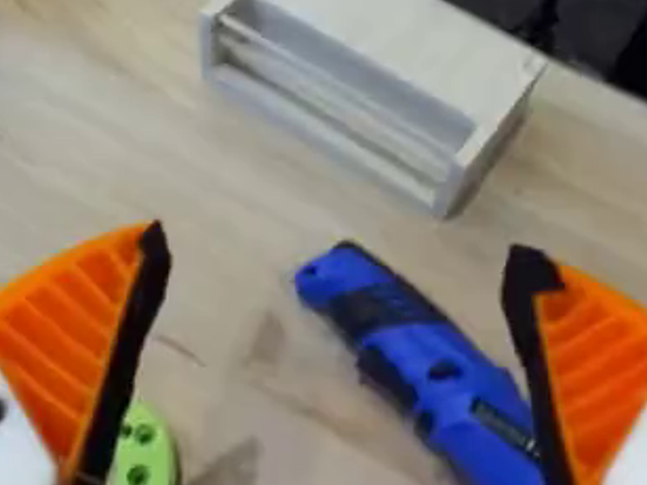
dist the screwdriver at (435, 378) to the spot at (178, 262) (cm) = 15.5
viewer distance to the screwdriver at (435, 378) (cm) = 36.8
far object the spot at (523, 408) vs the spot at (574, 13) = spot at (574, 13)
